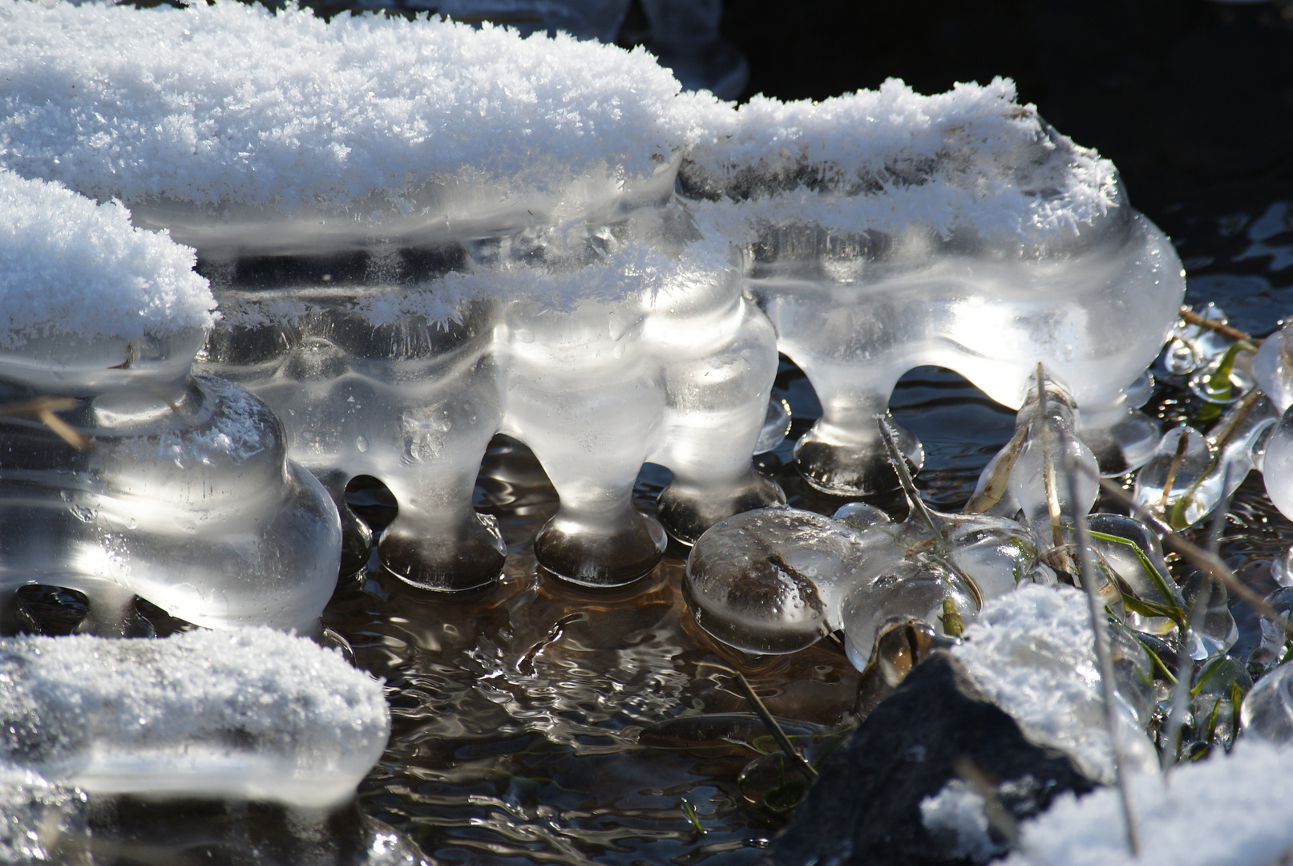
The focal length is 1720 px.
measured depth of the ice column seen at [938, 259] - 49 centimetres
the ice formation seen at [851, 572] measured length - 9 centimetres
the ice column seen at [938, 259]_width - 12 centimetres
